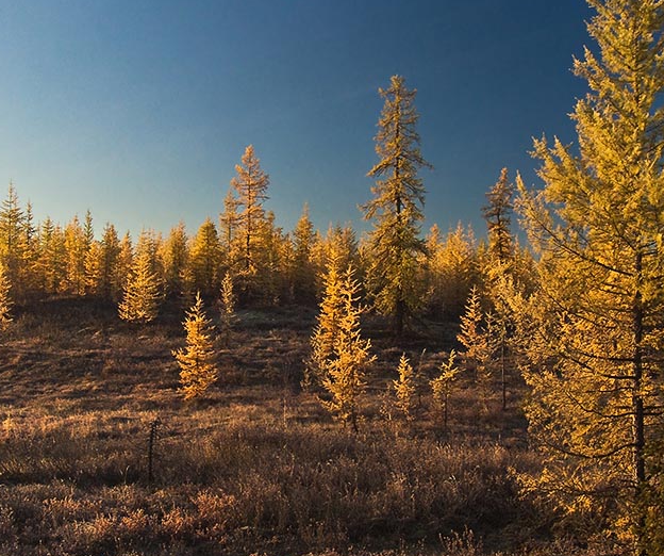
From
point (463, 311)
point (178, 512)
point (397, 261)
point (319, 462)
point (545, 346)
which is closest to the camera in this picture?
point (545, 346)

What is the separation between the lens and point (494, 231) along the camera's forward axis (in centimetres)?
4721

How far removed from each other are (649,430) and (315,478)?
6.87 meters

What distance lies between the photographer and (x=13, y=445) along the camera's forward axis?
14.2 m

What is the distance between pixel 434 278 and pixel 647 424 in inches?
1907

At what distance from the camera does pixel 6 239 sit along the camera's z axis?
5594cm

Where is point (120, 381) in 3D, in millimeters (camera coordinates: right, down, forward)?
(-12261, 6041, 27879)

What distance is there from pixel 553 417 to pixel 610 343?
1.48m

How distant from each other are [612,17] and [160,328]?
1534 inches

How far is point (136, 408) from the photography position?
22.4 m

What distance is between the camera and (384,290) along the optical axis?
35.2m

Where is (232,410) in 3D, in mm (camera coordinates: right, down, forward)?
(-4405, 5850, 21403)

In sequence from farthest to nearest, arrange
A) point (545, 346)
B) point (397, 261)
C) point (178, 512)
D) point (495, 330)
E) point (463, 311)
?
point (463, 311)
point (397, 261)
point (495, 330)
point (178, 512)
point (545, 346)

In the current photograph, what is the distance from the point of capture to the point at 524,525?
10.5m

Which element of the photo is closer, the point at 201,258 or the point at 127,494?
the point at 127,494

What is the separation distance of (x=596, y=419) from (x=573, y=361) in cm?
97

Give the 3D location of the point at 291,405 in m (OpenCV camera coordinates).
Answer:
(-1.96, 6.00, 23.01)

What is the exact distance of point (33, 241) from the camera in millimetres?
59558

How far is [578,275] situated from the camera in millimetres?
8128

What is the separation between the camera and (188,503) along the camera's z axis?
10.8 meters

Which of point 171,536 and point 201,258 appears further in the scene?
point 201,258

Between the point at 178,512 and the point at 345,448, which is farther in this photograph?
the point at 345,448

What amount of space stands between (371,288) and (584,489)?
2877 centimetres
